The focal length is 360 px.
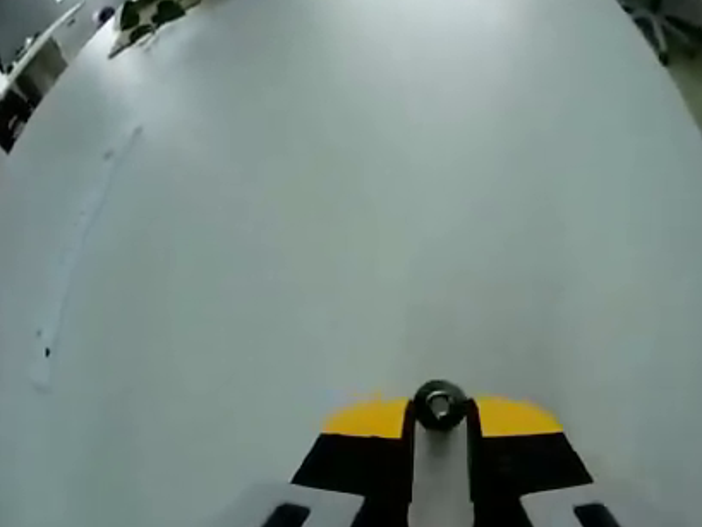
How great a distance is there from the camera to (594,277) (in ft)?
0.584

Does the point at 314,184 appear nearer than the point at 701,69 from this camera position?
Yes

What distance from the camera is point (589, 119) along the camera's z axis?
22.2 cm

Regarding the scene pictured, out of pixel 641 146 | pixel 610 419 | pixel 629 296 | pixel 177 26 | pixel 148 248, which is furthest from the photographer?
pixel 177 26

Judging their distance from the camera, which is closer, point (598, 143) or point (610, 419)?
point (610, 419)

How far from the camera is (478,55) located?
27.5 cm

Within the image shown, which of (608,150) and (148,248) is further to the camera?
(148,248)

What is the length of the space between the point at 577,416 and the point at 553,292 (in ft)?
0.240

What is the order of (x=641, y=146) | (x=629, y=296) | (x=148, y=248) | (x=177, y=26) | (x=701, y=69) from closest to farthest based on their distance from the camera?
(x=629, y=296) < (x=641, y=146) < (x=148, y=248) < (x=177, y=26) < (x=701, y=69)

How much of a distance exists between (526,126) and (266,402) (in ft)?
0.847

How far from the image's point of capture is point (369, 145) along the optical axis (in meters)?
0.254

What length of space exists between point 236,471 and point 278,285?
0.392 ft

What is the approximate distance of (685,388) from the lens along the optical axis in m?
0.134

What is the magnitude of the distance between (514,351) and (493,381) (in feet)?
0.067

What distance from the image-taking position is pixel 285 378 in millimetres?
200

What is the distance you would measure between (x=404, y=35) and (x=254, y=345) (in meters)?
0.312

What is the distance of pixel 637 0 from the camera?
107.1 centimetres

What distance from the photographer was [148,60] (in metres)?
0.433

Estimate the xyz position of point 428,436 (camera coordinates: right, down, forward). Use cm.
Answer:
(3.6, 9.1, 16.9)

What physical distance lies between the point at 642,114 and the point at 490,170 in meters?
0.165

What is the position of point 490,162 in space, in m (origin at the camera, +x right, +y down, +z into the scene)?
(0.093, -0.069, 0.226)

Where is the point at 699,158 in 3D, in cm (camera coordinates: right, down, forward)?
(28.1, -8.3, 18.3)

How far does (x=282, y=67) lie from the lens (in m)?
0.323
